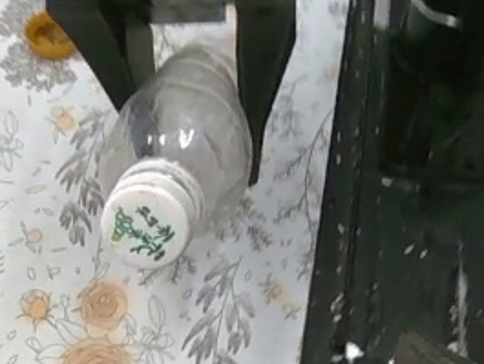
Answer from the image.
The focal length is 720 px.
Ignoring how they appear in the image, which is bigger: the bottle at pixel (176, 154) or the white cap at pixel (152, 214)?
The bottle
To reach the white cap at pixel (152, 214), which vertical direction in the picture must the bottle travel?
Down
